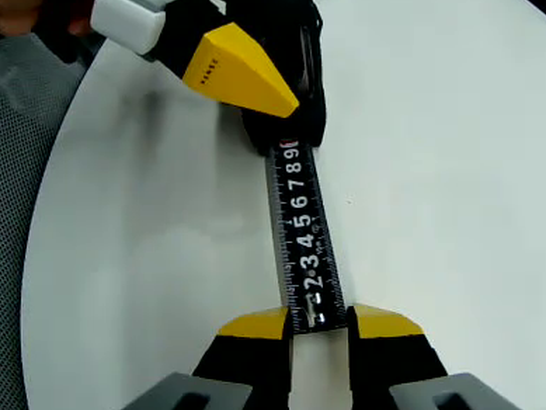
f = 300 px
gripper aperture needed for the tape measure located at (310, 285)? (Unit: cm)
~2.4 centimeters.
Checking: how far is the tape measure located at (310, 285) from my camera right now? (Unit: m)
~0.117 meters.
